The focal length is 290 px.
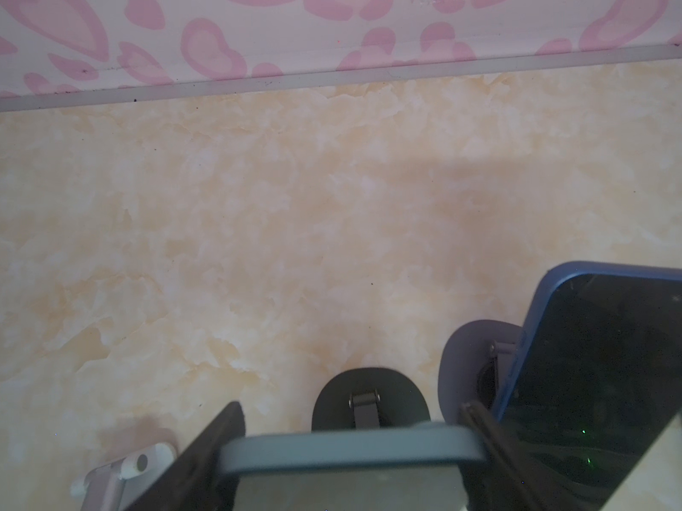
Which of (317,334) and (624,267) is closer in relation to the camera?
(624,267)

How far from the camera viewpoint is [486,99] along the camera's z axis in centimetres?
25.0

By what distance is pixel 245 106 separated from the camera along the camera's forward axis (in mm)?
276

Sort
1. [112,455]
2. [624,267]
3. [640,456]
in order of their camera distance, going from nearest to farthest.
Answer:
[624,267]
[640,456]
[112,455]

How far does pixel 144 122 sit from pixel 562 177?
0.379 meters

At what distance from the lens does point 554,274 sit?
0.101 m

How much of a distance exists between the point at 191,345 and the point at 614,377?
9.99 inches

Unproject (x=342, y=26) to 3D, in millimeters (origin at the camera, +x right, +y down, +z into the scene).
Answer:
(1, -193, 258)

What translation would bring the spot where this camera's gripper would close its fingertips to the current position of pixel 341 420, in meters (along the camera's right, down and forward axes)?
(-0.002, 0.053, 0.099)

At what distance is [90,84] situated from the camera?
314mm

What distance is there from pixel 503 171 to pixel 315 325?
7.56 inches

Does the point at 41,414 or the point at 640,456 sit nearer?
the point at 640,456

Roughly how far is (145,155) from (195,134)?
0.051m

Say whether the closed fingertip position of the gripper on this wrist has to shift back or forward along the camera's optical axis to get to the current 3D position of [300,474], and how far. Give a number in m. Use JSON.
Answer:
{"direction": "back", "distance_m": 0.029}

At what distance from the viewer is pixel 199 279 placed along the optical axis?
238mm

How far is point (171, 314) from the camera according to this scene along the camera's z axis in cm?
23.4

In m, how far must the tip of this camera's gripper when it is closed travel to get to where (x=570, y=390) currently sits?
0.098

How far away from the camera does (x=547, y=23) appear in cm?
25.0

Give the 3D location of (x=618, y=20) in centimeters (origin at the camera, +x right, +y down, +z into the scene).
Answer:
(24.7, -19.5, 24.6)

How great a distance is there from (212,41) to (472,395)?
0.359m

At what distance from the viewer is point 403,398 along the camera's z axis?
0.643 feet

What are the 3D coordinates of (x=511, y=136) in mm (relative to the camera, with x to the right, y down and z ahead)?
(145, -95, 238)

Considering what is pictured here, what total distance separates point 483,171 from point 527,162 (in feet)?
0.120

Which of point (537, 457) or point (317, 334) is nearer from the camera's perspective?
point (537, 457)

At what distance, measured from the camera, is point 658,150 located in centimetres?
22.0

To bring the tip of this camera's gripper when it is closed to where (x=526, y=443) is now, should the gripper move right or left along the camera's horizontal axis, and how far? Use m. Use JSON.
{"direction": "right", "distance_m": 0.087}

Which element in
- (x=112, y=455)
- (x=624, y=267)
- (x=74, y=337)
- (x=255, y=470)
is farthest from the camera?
(x=74, y=337)
